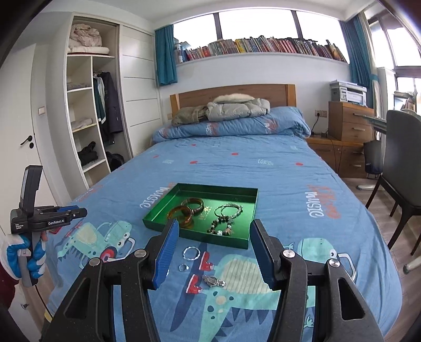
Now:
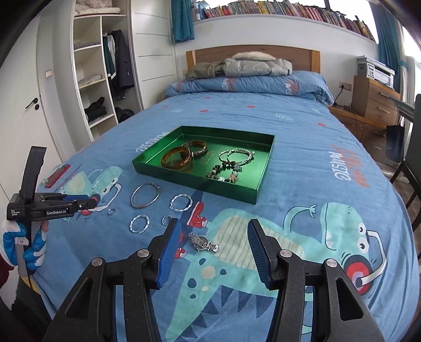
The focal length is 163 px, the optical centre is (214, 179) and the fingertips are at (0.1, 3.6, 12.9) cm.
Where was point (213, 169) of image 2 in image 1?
[212, 224]
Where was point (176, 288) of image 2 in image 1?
[200, 314]
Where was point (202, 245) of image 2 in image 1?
[213, 283]
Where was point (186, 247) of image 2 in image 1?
[201, 285]
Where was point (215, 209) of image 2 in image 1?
[218, 256]
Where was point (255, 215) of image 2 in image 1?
[248, 257]
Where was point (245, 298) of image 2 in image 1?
[249, 313]
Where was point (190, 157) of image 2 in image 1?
[191, 214]
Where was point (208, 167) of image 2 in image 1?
[207, 223]
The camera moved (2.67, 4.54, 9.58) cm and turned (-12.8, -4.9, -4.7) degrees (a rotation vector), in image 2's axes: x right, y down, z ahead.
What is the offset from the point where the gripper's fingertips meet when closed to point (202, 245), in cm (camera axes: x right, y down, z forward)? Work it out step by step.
In image 1: (213, 283)
Lens distortion: large, but it mostly cancels out here
With the camera's turn undone = (213, 283) rotated by (12.8, 4.9, 4.7) degrees = (220, 238)
Parallax in x = 220 - 202 = 18 px
Pixels from centre = 220 - 214 = 6 px
Depth = (focal length * move right - pixels from centre * move ahead) / parallax = (163 * 2.67 - 6 * 9.58) / 18 = (435.21 - 57.48) / 18 = 377.73 / 18 = 21.0 cm
Right of the camera ~ -1.6 cm
Down from the camera ~ 9.1 cm
From the fingertips = (right, down, depth) - fingertips = (-1.6, 9.1, 21.0) - (0.1, 3.6, 12.9) = (-1.7, 5.5, 8.1) cm
Between the fingers? no
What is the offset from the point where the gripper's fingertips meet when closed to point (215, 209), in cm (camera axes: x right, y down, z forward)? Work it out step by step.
In image 1: (218, 256)
Lens distortion: small
With the camera's turn undone = (218, 256) rotated by (12.8, 4.9, 4.7) degrees = (227, 216)
Parallax in x = 227 - 215 = 12 px
Pixels from centre = 227 - 214 = 13 px
Depth = (focal length * move right - pixels from centre * move ahead) / parallax = (163 * 2.67 - 13 * 9.58) / 12 = (435.21 - 124.54) / 12 = 310.67 / 12 = 25.9 cm
Right of the camera ~ 0.1 cm
Down from the camera ~ 4.9 cm
From the fingertips = (right, down, depth) - fingertips = (0.1, 4.9, 25.9) - (0.1, 3.6, 12.9) = (0.0, 1.3, 13.0) cm
Between the fingers? no
